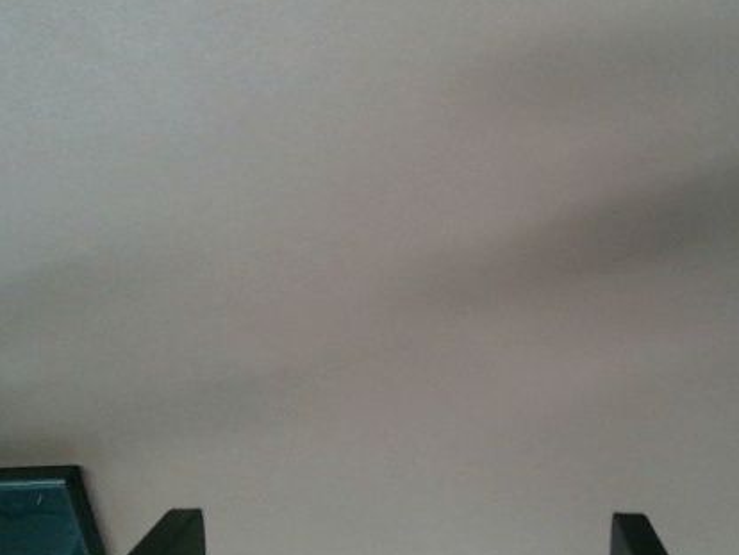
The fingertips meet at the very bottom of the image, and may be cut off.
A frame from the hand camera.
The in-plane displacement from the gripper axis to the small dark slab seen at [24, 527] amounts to 245 mm to the left and 115 mm down.
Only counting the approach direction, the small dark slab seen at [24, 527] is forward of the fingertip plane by 232 mm.
